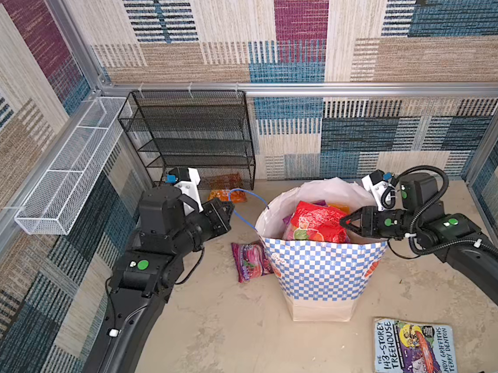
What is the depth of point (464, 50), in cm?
91.6
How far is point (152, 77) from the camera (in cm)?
94.9
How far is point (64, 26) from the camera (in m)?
0.808
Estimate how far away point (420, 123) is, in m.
1.112
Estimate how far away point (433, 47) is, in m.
0.913
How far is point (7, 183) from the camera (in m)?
0.656
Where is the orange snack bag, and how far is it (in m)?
(234, 196), 1.170 m
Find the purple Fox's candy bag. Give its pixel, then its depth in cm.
(252, 262), 98.2 cm
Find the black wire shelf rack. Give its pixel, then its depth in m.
(208, 133), 1.117 m
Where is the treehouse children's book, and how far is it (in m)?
(402, 347), 0.831 m
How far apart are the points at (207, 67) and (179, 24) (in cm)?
12.5
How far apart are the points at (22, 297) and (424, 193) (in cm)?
82.7
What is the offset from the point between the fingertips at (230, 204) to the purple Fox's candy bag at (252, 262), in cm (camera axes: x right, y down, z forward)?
0.9, 16.2, 27.1
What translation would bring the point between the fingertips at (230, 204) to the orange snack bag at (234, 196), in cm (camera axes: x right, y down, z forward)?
-7.8, -4.3, 45.9
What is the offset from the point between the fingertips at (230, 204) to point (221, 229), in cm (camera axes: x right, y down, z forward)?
0.3, 4.9, -9.9
